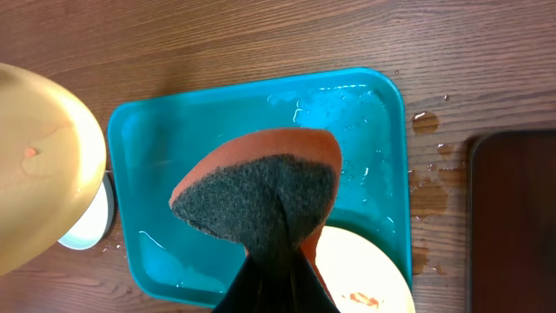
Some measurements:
Prompt: At what distance from the camera does the surface at [241, 60] appear?
(A) 353 millimetres (B) 775 millimetres
Response: A

Prompt: Length of the straight line joining the surface at [546, 112] and the surface at [160, 69]?
(A) 442 millimetres (B) 963 millimetres (C) 2096 millimetres (D) 4564 millimetres
Response: A

Prompt: Please report the distance between the lens and the surface at [160, 69].
(A) 779 millimetres (B) 398 millimetres
Response: B

